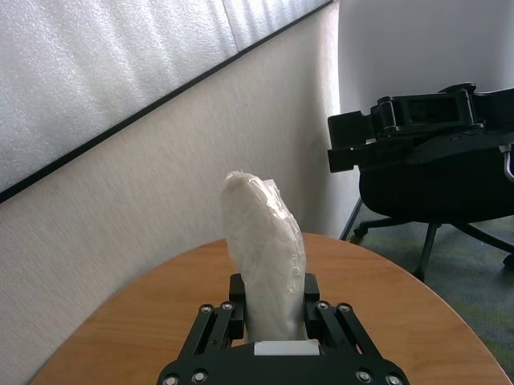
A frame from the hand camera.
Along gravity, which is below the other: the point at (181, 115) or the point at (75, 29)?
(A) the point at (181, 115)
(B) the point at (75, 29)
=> A
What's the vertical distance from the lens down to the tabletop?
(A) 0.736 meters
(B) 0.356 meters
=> B
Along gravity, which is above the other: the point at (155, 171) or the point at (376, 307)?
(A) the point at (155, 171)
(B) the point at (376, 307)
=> A
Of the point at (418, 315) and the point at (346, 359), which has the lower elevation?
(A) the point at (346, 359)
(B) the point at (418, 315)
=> B
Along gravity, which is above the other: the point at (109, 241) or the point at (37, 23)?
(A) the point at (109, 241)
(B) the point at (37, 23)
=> B
